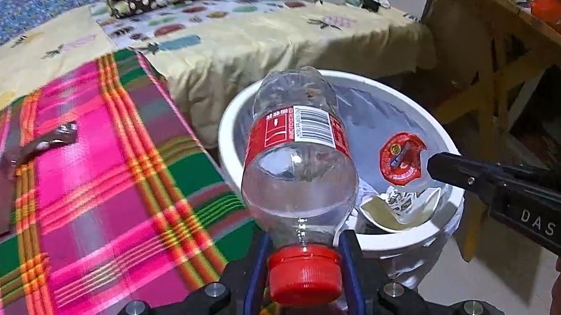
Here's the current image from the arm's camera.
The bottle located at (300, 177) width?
Roughly 5.4 cm.
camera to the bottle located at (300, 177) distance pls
The camera is 11.6 cm from the bottle located at (300, 177).
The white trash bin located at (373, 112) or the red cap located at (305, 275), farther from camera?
Farther: the white trash bin
